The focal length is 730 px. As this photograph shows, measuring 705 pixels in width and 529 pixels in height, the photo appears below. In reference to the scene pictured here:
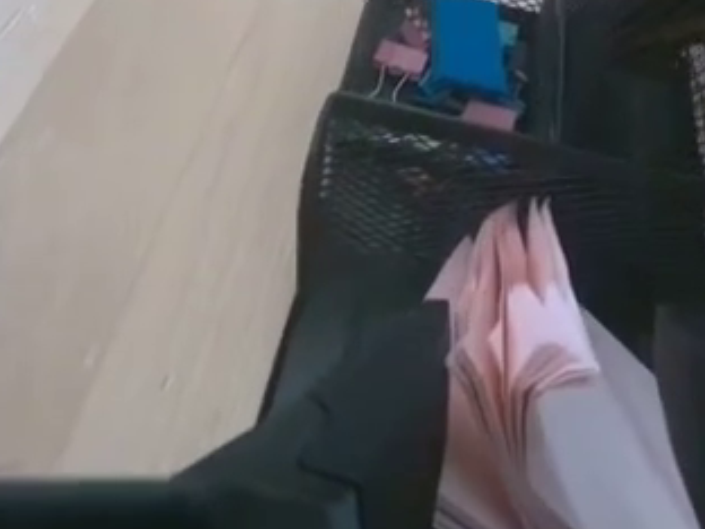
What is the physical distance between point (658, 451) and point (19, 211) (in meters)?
0.152

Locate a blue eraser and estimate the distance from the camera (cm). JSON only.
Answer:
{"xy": [475, 44], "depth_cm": 21.3}

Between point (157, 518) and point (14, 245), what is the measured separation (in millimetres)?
158

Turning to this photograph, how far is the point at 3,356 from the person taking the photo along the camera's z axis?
163 mm

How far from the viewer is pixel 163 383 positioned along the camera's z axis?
160mm

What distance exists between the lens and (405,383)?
0.257 ft

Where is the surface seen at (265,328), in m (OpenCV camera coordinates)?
(-0.018, 0.014, 0.169)

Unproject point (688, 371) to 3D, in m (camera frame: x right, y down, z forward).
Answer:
(0.042, 0.014, 0.088)

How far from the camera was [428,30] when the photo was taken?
219mm

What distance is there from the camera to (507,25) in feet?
0.721

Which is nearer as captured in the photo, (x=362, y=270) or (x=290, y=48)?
(x=362, y=270)

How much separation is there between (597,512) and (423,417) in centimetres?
4.5

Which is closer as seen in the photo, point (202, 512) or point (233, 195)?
point (202, 512)

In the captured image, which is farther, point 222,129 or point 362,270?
point 222,129

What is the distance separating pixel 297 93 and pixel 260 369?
0.090 m

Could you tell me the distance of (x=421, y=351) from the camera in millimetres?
87

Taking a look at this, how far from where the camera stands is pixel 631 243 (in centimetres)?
15.5

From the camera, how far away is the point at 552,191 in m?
0.151
